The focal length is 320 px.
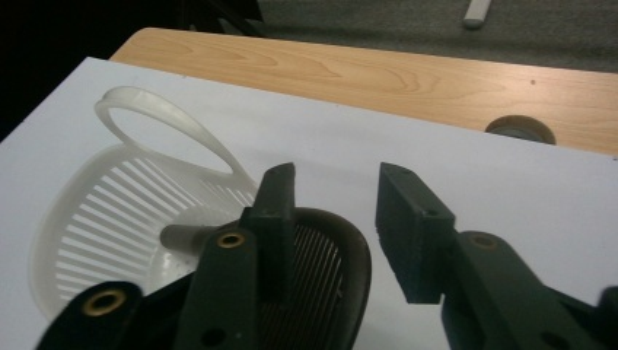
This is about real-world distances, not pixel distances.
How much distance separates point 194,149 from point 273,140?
0.280 ft

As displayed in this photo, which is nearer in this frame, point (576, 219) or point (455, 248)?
point (455, 248)

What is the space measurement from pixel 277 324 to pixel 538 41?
4.232ft

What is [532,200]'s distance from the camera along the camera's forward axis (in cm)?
20.5

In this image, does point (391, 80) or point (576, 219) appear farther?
point (391, 80)

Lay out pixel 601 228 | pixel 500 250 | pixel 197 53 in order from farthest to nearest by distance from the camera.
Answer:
pixel 197 53
pixel 601 228
pixel 500 250

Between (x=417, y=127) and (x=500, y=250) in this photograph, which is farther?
(x=417, y=127)

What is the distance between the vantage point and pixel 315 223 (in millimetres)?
81

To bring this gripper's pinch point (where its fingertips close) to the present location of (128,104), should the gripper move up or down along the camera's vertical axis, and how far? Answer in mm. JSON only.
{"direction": "up", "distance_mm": 38}

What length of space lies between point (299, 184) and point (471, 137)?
5.39 inches

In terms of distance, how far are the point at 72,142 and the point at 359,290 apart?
0.412 meters

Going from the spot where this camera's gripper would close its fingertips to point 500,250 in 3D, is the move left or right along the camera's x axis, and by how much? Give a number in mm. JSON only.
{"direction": "right", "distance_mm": 33}

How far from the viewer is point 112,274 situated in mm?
207

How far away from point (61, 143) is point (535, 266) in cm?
46.9

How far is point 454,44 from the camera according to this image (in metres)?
1.098

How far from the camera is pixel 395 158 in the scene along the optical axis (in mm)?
247

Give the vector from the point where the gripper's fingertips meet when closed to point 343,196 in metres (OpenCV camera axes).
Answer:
(0.018, 0.007, 0.129)

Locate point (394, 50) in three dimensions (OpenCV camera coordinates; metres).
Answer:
(0.320, -0.463, 1.164)

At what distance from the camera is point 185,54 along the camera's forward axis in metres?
0.431

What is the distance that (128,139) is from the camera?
180 millimetres

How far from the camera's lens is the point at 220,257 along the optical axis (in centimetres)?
6.5

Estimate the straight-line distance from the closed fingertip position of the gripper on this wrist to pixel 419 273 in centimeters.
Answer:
4.2

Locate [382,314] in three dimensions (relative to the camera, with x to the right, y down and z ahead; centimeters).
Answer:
(4.6, 8.5, 19.3)

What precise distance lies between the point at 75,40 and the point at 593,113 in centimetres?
128.3

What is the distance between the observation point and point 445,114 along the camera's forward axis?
0.913 ft

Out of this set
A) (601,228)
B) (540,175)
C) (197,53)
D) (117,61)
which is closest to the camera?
(601,228)

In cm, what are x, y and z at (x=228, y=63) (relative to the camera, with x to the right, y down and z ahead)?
(-10.0, -14.1, 39.7)
